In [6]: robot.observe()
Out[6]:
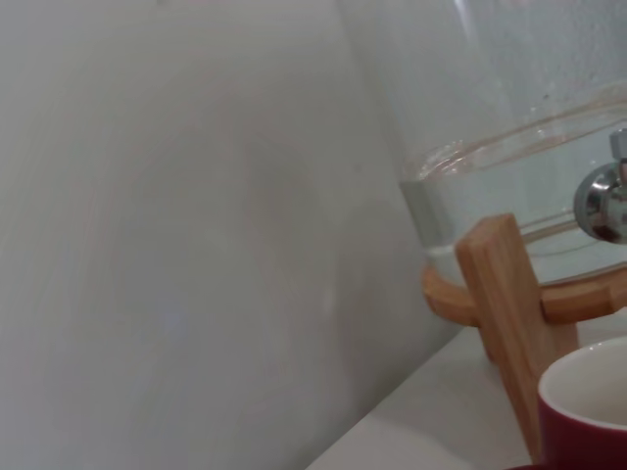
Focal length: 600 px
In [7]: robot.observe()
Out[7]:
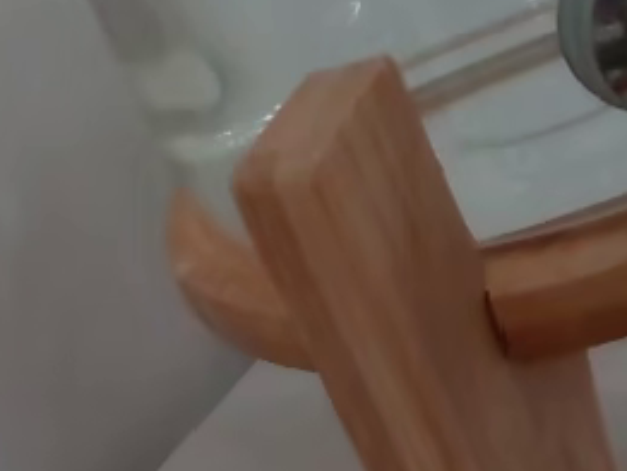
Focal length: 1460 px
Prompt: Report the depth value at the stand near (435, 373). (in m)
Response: ~0.211 m

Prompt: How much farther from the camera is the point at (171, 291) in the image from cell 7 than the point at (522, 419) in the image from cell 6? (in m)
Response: 0.192 m

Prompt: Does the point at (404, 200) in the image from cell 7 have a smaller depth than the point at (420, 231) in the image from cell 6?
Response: yes

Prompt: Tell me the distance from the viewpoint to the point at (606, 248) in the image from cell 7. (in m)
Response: ~0.224 m

